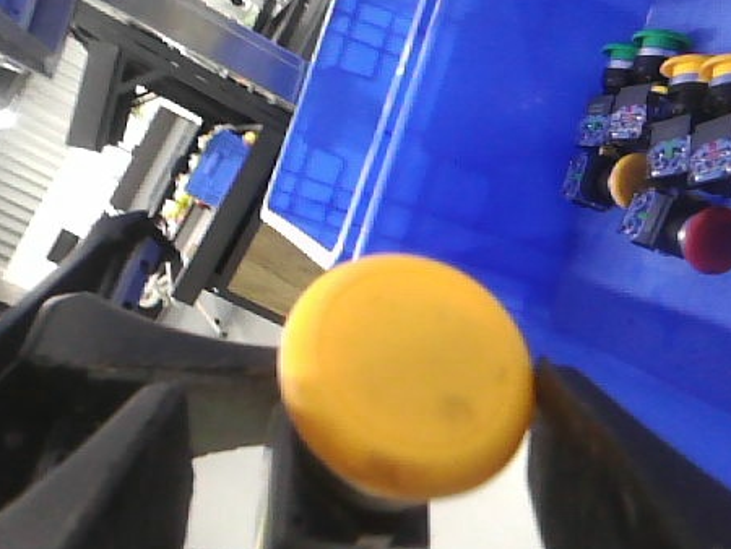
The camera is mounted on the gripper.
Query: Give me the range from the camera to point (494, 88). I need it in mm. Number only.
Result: 579
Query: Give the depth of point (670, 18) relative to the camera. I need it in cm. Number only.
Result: 56
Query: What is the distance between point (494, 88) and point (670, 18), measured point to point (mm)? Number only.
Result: 131
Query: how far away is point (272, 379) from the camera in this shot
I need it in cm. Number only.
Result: 15
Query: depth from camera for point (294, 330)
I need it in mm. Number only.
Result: 114
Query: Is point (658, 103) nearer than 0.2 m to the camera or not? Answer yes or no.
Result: no
